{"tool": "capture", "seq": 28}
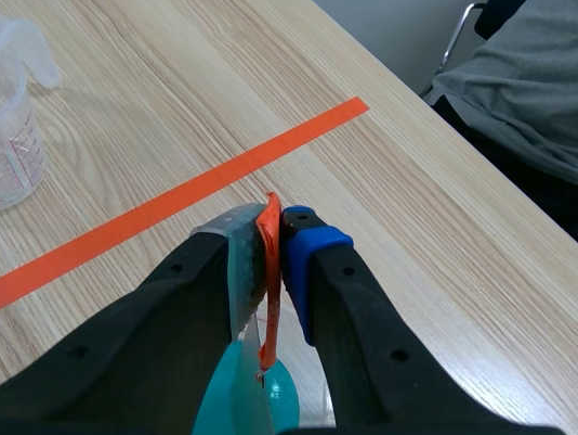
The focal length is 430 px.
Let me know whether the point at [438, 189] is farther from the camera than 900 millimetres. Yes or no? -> No.
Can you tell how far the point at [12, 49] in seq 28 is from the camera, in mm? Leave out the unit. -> 283
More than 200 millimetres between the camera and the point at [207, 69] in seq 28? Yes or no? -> Yes.
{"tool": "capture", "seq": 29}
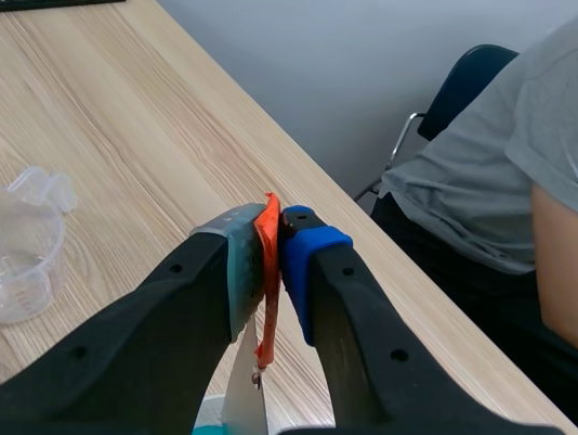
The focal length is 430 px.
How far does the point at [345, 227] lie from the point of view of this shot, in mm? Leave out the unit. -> 536
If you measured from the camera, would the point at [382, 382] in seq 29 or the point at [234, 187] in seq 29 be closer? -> point at [382, 382] in seq 29
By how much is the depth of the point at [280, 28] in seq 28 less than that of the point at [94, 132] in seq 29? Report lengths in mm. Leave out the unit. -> 71
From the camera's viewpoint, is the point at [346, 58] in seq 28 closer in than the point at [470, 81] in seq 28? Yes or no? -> Yes.
